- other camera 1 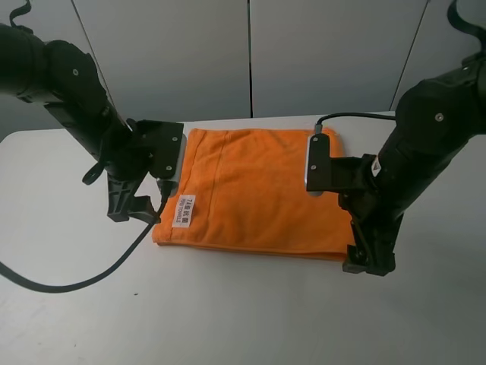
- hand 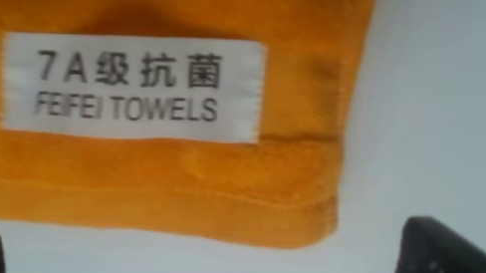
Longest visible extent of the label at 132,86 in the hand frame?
80 millimeters.
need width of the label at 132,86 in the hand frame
30 millimeters.
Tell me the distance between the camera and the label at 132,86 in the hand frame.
176 millimeters.
